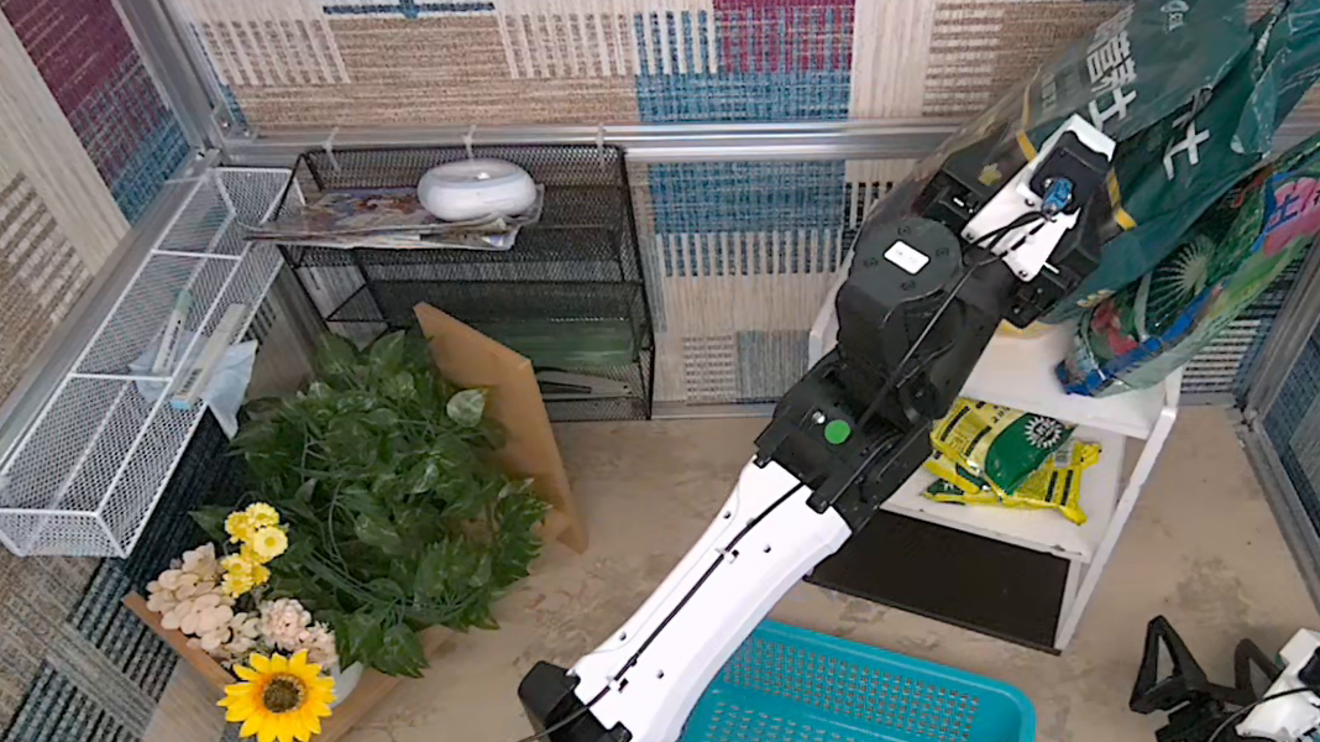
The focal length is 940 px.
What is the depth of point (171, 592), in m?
0.759
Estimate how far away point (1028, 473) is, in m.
0.867
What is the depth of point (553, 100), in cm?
93.5
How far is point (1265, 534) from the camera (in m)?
1.108
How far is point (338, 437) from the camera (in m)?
0.853
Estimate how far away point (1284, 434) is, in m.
1.213
